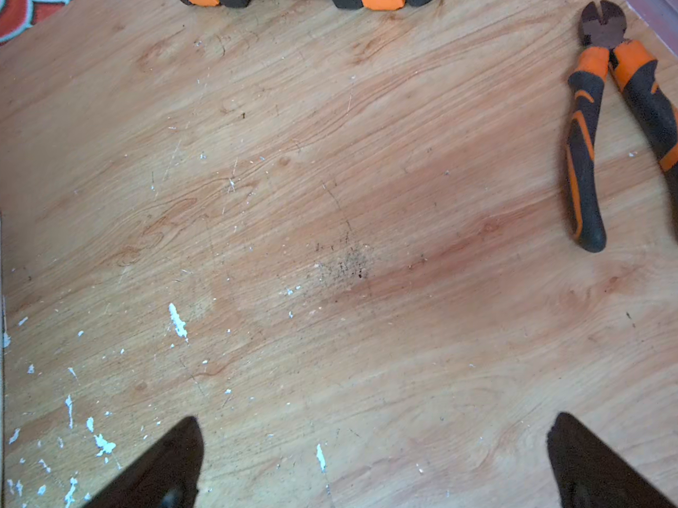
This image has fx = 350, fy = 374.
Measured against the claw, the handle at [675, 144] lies right.
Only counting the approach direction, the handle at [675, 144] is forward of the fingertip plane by 13.0 cm.
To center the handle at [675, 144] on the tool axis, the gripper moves 16.0 cm to the right and 4.2 cm up.
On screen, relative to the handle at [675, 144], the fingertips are lower.
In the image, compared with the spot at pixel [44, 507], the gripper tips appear higher.
